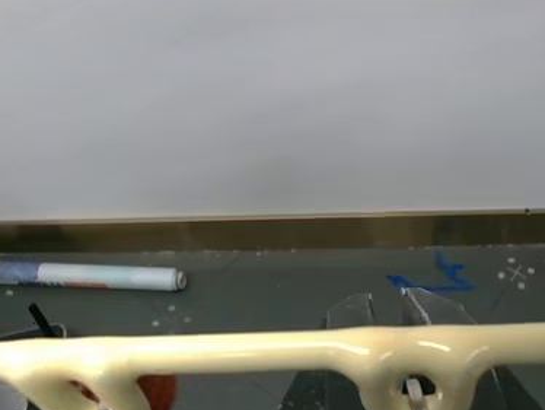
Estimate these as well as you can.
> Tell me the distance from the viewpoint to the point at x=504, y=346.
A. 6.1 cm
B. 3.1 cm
A
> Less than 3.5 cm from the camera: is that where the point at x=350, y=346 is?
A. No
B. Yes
A
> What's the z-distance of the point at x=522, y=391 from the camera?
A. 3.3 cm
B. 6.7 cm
B
